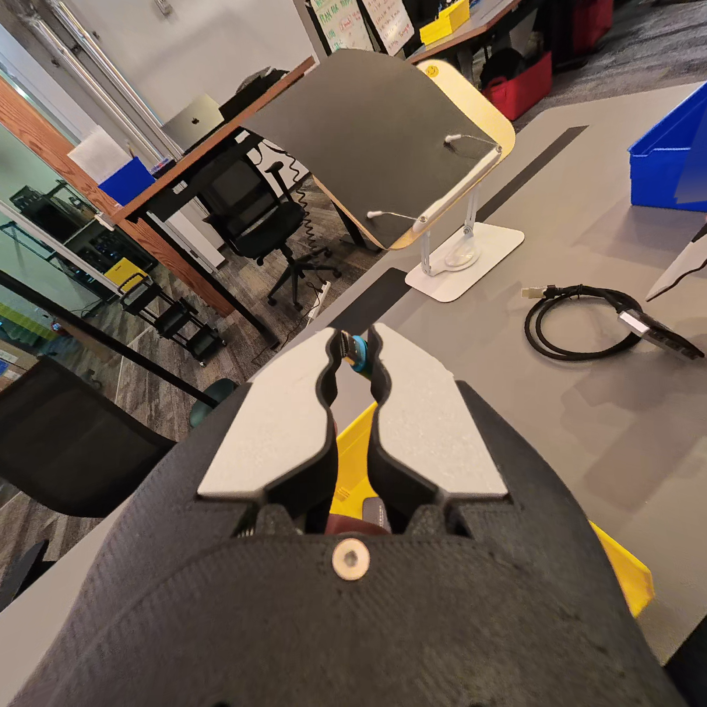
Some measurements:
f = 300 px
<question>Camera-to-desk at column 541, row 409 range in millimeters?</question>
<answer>403 mm</answer>
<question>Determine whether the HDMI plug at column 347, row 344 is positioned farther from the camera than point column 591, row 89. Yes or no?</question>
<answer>No</answer>
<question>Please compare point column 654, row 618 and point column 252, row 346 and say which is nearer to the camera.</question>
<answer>Point column 654, row 618</answer>
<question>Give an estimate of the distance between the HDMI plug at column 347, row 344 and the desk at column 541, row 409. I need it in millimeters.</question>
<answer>385 mm</answer>
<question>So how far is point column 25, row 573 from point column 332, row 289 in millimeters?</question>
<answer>1897 mm</answer>
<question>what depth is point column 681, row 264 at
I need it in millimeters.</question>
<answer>299 mm</answer>
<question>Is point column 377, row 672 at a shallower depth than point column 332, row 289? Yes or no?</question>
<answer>Yes</answer>
